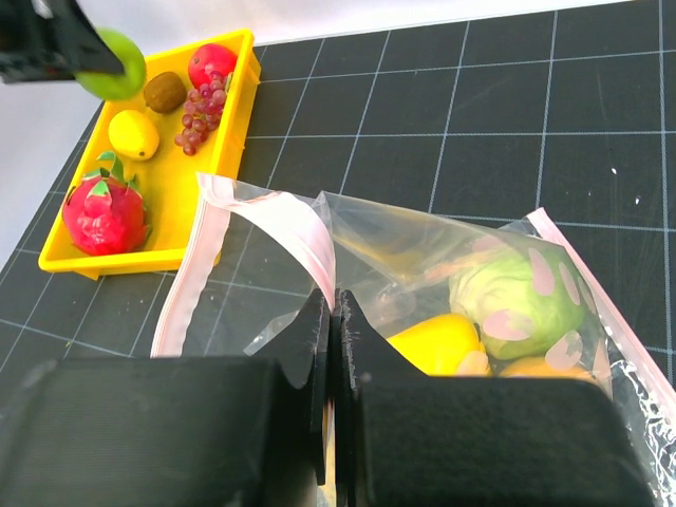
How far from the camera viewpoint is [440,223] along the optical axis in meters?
0.428

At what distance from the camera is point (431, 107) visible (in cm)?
50.3

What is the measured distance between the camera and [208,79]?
22.66 inches

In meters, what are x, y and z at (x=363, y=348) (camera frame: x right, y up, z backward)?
(0.006, -0.022, -0.094)

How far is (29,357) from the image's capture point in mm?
537

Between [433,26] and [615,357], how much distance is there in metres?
0.468

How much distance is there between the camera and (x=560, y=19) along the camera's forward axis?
1.631 feet

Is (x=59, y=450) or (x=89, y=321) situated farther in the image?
(x=89, y=321)

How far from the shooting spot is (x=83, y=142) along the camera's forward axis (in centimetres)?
72.3

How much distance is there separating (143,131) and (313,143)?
0.259 m

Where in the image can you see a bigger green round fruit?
(518, 301)

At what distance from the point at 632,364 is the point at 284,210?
0.328 metres

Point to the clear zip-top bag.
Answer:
(423,243)

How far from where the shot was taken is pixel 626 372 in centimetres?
32.1

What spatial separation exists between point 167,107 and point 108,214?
24.0cm

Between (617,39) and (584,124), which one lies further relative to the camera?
(617,39)

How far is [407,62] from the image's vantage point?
550 mm

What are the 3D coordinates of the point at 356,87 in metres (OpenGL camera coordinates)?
(0.023, 0.225, -0.560)

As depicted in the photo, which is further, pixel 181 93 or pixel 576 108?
pixel 181 93
